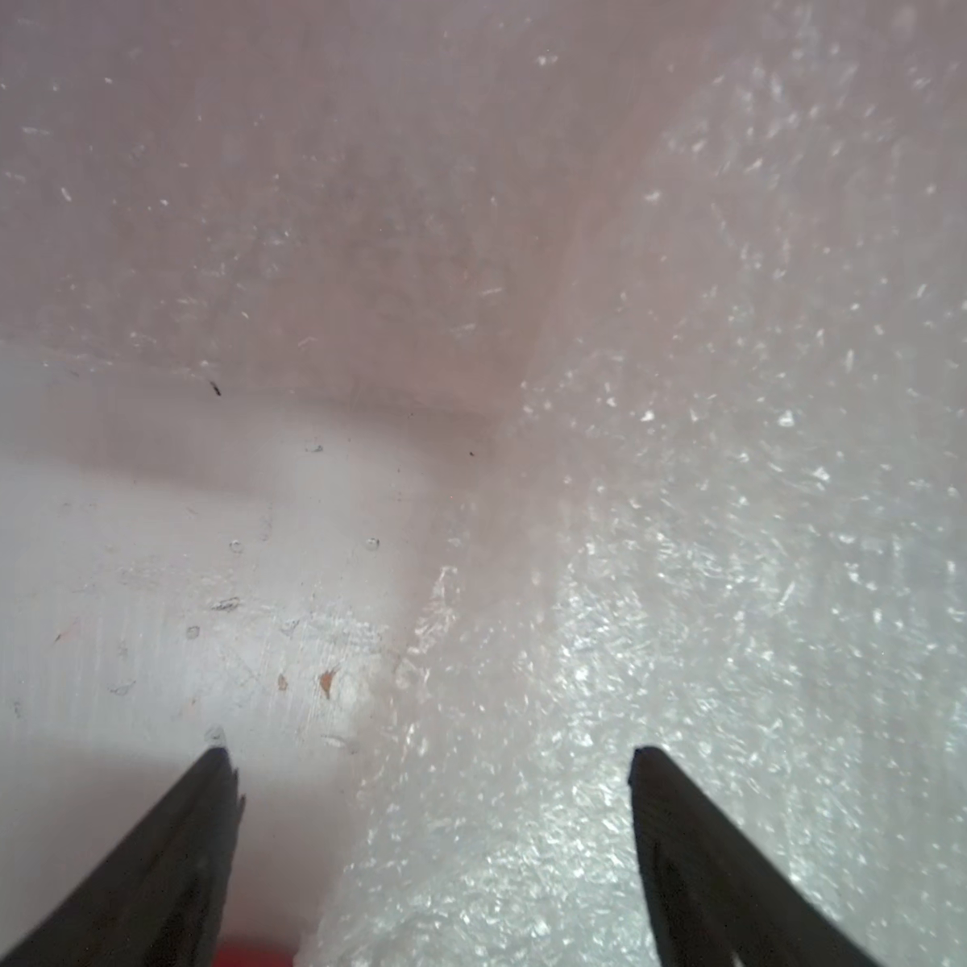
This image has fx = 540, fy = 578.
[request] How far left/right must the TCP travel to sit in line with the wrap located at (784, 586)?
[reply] Right: 10.2 centimetres.
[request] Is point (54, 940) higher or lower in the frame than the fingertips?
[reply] Lower.
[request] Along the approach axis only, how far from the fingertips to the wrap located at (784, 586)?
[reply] Roughly 6.2 centimetres.
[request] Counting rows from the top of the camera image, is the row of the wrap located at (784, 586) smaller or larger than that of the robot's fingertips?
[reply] Smaller.
